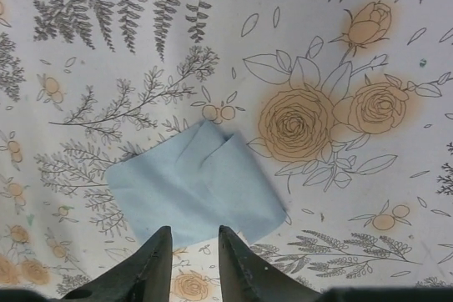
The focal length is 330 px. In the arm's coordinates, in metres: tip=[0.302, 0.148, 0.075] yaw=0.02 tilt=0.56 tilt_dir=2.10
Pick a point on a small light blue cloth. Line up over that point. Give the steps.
Small light blue cloth: pixel (199, 182)
Going straight down, the gripper lands at: (223, 186)
Error right in the image ≈ -0.015 m
Error up in the image ≈ 0.002 m
Image right, in the arm's axes = (cos(yaw), sin(yaw)) = (cos(0.02), sin(0.02)) = (1.000, 0.020)
Image up, in the arm's axes = (-sin(yaw), cos(yaw)) = (-0.020, 1.000)
Move = error right * image right + error up * image up = -0.015 * (1.000, 0.020) + 0.002 * (-0.020, 1.000) = (-0.015, 0.002) m
Goal = tip + move = (0.302, 0.148) + (-0.015, 0.002) = (0.287, 0.150) m
Length of the move = sqrt((-0.015)^2 + 0.002^2) = 0.015 m
Already lined up (within 0.02 m)? 0.015 < 0.02, so yes
